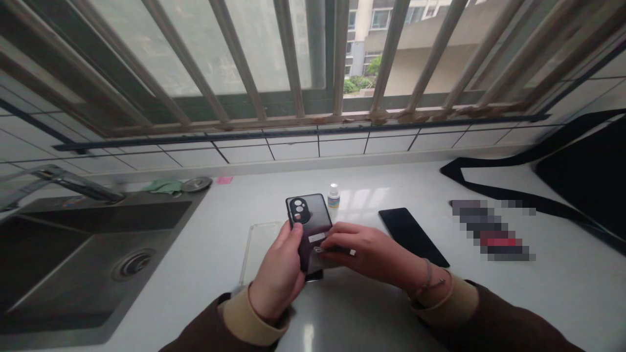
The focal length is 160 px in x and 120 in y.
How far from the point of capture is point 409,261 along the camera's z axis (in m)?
0.218

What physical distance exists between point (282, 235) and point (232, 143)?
1.210 ft

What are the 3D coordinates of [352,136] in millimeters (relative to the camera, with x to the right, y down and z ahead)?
(103, -159, 459)

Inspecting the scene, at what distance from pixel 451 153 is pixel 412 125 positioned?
0.212 metres

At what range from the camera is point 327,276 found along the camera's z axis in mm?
292

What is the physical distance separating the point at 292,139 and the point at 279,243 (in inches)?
13.87

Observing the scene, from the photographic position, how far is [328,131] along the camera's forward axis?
1.446ft

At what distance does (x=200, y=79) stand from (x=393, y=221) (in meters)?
0.594

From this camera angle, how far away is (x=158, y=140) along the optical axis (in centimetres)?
42.6

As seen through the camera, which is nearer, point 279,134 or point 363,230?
point 363,230

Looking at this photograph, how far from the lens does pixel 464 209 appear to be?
0.377 metres

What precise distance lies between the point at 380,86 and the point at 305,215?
423mm

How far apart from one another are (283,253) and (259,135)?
38.3 cm

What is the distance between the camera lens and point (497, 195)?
16.69 inches

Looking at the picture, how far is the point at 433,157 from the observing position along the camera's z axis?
520mm

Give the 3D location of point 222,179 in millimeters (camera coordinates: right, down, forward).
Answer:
(-317, 14, 521)

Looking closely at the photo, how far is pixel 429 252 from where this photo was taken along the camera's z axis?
306mm

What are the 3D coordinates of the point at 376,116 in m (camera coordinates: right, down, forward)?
(0.155, -0.214, 0.417)

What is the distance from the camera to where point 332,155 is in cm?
51.5
